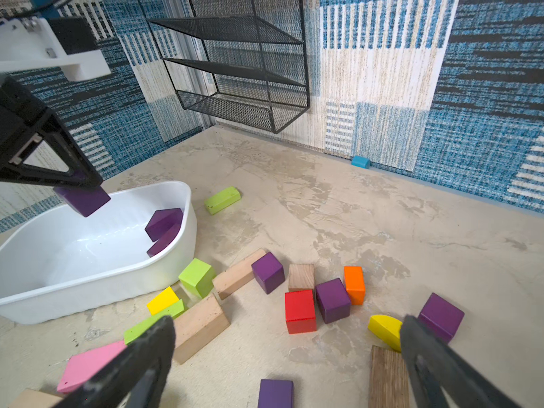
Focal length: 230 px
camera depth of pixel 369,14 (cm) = 35.7
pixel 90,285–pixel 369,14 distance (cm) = 52.5
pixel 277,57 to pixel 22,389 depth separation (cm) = 24.9
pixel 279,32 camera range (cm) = 37.5
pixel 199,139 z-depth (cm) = 67.8
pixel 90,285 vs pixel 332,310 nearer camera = pixel 332,310
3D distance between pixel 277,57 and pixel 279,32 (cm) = 14.0
